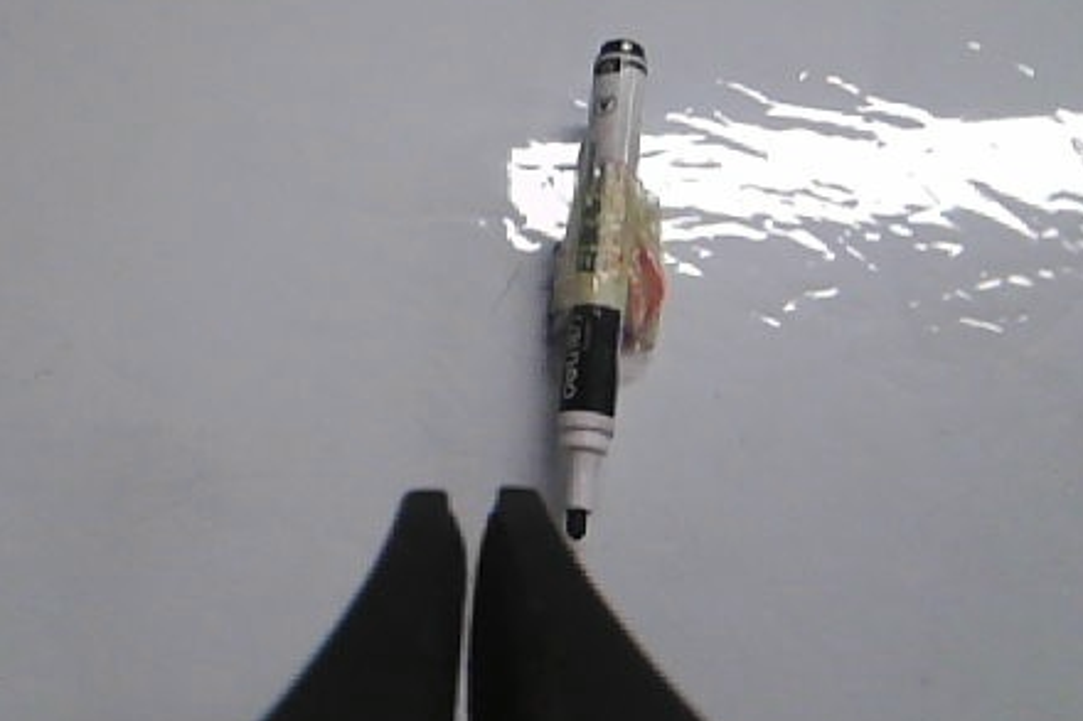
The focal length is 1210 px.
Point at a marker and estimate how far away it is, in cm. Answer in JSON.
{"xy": [591, 286], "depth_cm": 31.0}
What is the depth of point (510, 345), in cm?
32.9
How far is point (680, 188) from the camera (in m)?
0.353
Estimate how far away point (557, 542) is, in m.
0.100
